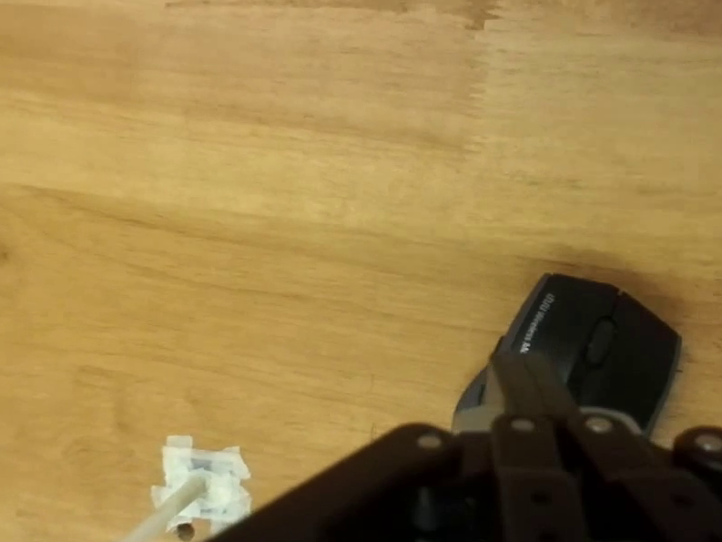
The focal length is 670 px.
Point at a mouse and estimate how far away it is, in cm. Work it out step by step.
Pixel: (608, 344)
Edges: (525, 301), (668, 389)
Span in pixels = √((668 − 525)² + (389 − 301)²) = 168 px
Physical span ≈ 6.1 cm
Depth = focal length × physical span ÷ span in pixels = 670 × 6.1 ÷ 168 = 24.3 cm
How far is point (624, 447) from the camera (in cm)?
12.0
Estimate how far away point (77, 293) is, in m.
0.31
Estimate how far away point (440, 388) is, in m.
0.28
